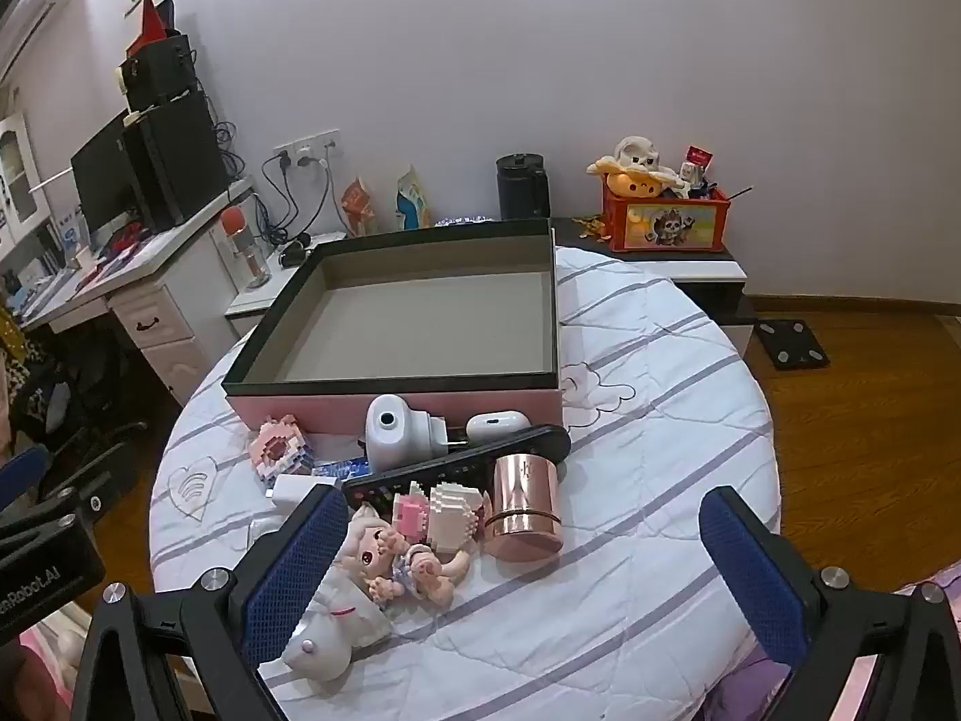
Operator: Does the copper cylinder measure less than 8.9 centimetres from side to side? Yes or no?
Robot: yes
Operator: How far back from the lens is the copper cylinder in cm? Roughly is fine. Answer in a sentence.
Robot: The copper cylinder sits about 22 centimetres away.
